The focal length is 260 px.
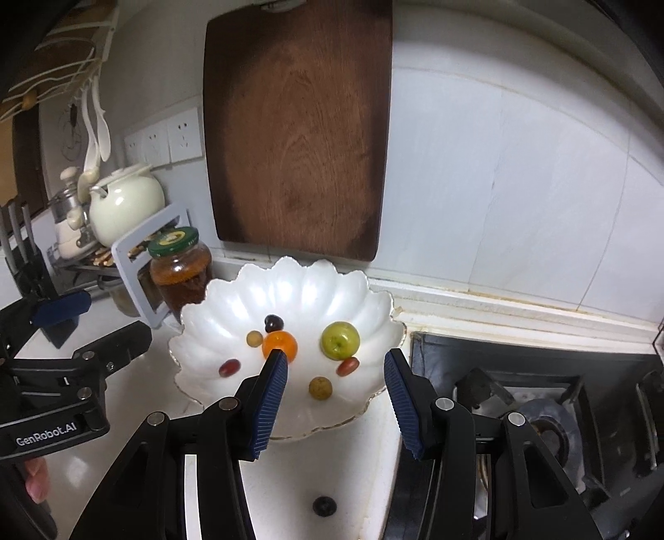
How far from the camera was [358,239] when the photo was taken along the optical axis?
33.5 cm

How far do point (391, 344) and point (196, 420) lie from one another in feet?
0.828

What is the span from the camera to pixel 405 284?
39.6 cm

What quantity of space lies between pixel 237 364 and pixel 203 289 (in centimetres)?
12.6

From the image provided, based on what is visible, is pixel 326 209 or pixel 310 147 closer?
pixel 310 147

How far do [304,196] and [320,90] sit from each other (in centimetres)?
14.3

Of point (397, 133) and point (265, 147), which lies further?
point (265, 147)

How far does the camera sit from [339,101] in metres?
0.242

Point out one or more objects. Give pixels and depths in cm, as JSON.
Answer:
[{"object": "white scalloped bowl", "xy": [299, 287], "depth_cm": 40.2}, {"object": "red grape", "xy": [229, 368], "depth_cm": 28.8}, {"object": "black gas stove", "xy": [540, 399], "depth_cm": 20.1}, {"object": "green apple", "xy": [339, 341], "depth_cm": 29.8}]

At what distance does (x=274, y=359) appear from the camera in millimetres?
104

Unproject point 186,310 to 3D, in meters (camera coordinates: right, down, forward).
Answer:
(-0.200, 0.033, 0.302)

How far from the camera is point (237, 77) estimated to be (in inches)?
9.47

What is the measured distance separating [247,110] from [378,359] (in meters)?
0.364

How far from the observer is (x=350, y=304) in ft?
1.238

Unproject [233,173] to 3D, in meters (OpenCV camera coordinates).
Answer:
(-0.149, -0.164, 0.328)

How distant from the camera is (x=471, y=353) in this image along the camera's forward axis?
12.78 inches

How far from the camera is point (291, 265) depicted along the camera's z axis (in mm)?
401

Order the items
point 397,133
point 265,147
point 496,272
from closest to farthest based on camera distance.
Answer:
point 397,133 < point 265,147 < point 496,272
